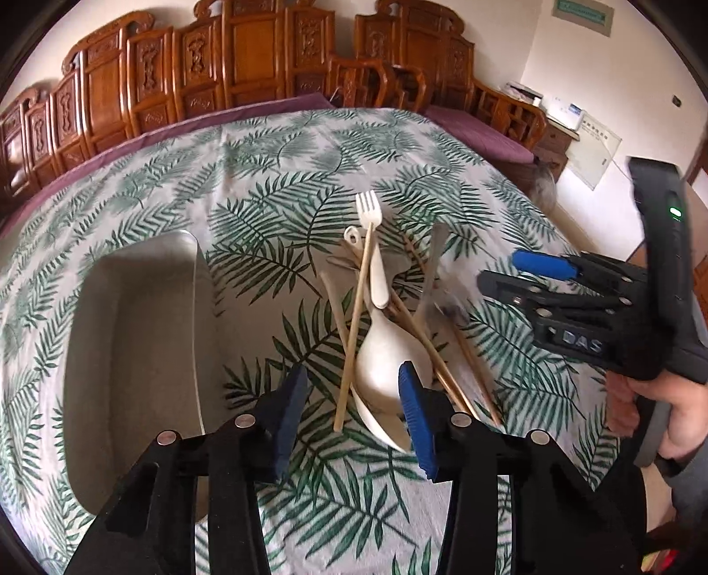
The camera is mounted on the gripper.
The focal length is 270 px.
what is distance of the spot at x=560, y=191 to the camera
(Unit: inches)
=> 51.0 in
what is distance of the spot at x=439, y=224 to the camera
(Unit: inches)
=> 11.1 in
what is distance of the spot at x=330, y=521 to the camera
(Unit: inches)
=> 5.2 in
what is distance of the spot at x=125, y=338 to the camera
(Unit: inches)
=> 7.0 in
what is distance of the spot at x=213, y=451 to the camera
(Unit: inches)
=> 2.4 in
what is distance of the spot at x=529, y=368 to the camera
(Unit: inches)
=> 8.3 in
